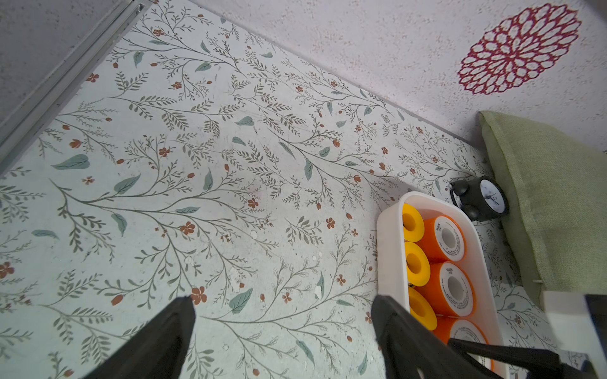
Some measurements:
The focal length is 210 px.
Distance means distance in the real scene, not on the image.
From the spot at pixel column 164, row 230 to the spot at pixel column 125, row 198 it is six centimetres.
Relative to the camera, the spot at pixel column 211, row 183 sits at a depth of thirty centimetres.
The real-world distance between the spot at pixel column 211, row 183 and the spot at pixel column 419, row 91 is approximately fifty-two centimetres.
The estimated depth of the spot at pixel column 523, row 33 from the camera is thirty-nine centimetres.
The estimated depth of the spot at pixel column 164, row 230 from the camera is twenty-six centimetres.
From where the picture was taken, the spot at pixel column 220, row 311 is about twenty-five centimetres away.
